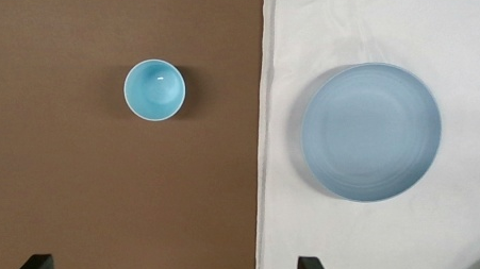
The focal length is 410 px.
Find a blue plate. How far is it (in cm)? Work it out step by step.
Position in the image: (371, 124)
Opposite edges: (320, 183), (420, 83)
Apparent span = sqrt((420 - 320)^2 + (183 - 83)^2) = 141 px
Actual span: about 19.8 cm
Distance = focal length * actual span / apparent span = 410 * 19.8 / 141 = 57.6 cm
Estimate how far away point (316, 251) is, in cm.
61.6
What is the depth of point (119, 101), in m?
0.591
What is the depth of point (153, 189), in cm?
60.7
